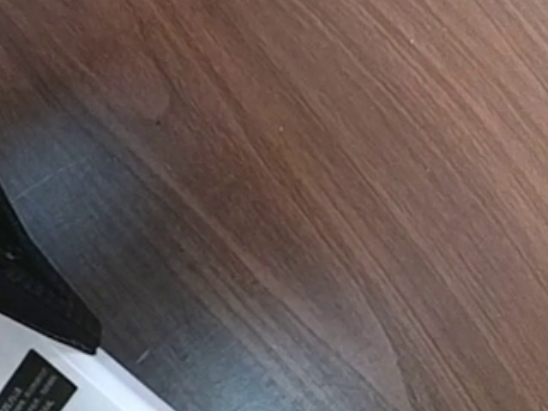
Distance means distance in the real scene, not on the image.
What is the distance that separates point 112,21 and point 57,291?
0.180m

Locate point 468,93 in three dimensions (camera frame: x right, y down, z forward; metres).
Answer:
(0.111, -0.064, 0.315)

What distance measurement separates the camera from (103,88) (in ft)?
0.876

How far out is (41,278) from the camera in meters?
0.151

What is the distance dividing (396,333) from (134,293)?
0.384 feet

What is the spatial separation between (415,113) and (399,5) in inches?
2.96

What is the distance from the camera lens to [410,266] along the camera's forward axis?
0.878ft

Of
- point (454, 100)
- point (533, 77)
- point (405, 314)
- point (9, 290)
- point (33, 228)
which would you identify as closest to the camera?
point (9, 290)

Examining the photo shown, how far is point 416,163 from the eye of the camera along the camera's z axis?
11.40 inches

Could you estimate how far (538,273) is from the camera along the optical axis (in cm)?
28.4

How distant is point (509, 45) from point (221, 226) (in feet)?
0.729

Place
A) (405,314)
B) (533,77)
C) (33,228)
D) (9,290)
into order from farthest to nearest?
(533,77), (405,314), (33,228), (9,290)

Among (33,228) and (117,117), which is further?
(117,117)

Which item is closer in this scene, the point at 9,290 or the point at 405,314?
the point at 9,290

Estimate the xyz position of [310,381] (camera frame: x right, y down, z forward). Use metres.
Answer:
(0.016, 0.074, 0.238)

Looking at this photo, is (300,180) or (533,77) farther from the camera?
(533,77)

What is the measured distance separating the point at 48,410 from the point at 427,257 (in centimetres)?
18.9

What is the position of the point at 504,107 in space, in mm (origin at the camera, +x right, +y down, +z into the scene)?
(134, -59, 319)

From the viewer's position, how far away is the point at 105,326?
22.8 centimetres

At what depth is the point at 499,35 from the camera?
1.118 ft

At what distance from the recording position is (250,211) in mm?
260

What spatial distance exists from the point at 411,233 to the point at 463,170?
0.166 feet

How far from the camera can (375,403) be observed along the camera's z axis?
0.790ft
